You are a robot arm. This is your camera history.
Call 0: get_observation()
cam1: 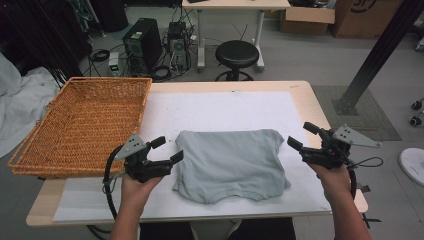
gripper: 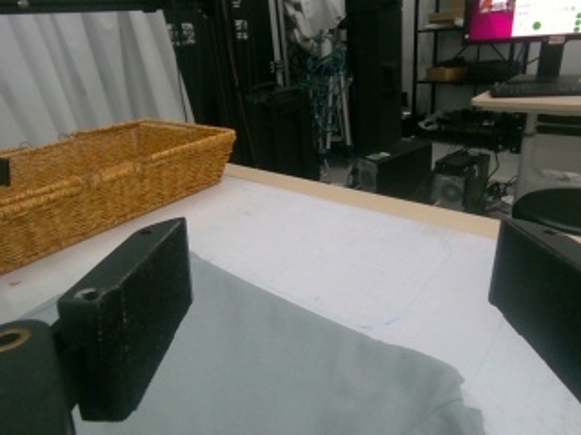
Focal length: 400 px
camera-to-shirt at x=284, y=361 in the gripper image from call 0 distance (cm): 30
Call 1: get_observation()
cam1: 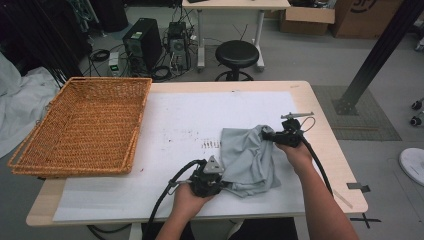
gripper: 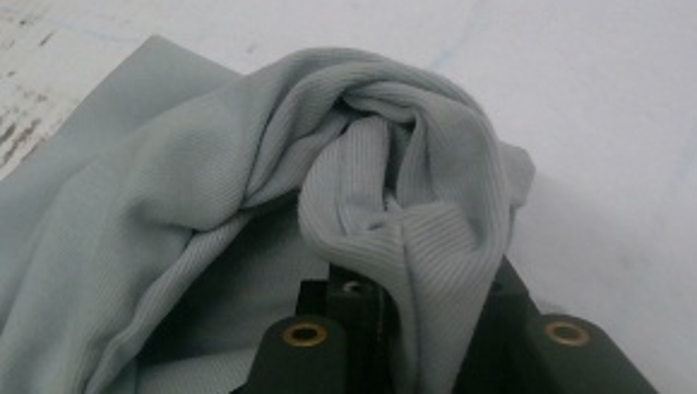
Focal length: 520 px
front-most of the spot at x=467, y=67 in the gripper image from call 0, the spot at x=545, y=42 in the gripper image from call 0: spot at x=545, y=42 in the gripper image from call 0
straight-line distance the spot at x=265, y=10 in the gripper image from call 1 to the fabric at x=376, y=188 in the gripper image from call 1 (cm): 14
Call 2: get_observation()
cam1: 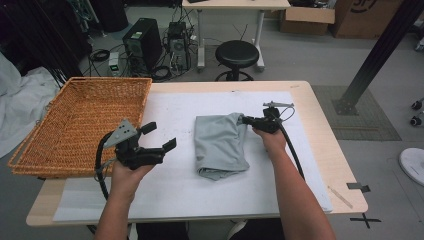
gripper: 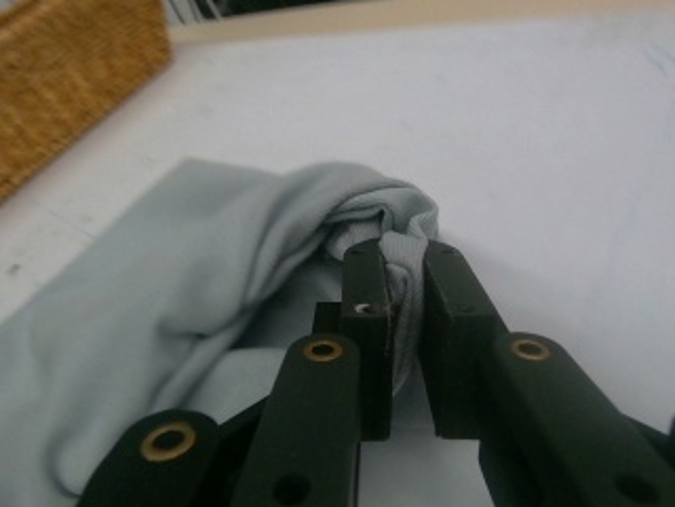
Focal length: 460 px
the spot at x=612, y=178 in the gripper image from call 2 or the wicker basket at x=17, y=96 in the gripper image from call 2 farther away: wicker basket at x=17, y=96 in the gripper image from call 2
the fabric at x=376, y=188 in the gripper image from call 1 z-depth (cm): 9
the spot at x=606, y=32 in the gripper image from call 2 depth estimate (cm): 20
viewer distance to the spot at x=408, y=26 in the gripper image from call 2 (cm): 28
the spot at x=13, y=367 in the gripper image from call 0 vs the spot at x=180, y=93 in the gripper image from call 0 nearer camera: spot at x=13, y=367 in the gripper image from call 0
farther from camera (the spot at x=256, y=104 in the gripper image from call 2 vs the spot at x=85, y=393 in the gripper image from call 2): spot at x=256, y=104 in the gripper image from call 2
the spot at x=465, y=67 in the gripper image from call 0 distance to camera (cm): 272
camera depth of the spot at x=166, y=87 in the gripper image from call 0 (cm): 199
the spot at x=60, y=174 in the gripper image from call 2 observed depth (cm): 36
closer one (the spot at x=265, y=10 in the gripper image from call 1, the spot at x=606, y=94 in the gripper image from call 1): spot at x=606, y=94 in the gripper image from call 1
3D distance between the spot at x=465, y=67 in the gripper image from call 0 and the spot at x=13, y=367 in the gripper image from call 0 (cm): 314
